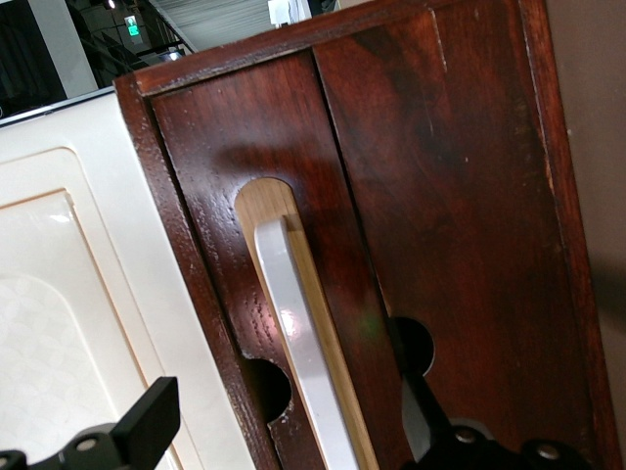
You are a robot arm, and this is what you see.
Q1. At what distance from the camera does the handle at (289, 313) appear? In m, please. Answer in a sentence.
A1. Measured from the camera, the handle at (289, 313) is 0.165 metres away.

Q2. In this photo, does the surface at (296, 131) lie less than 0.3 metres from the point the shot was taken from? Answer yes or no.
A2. Yes

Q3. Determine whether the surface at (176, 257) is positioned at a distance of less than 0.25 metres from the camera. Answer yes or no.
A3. Yes

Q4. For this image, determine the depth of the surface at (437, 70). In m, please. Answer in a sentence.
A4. The surface at (437, 70) appears at a camera distance of 0.180 metres.

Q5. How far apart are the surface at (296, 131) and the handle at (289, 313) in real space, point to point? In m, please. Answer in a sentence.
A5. The segment joining the surface at (296, 131) and the handle at (289, 313) has a length of 0.086 metres.

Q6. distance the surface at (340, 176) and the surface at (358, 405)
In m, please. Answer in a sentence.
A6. The distance from the surface at (340, 176) to the surface at (358, 405) is 0.124 metres.

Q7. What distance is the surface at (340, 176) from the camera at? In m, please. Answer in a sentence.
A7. From the look of it, the surface at (340, 176) is 0.187 metres from the camera.

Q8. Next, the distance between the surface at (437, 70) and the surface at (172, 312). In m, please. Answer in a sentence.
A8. Between the surface at (437, 70) and the surface at (172, 312), the distance is 0.179 metres.

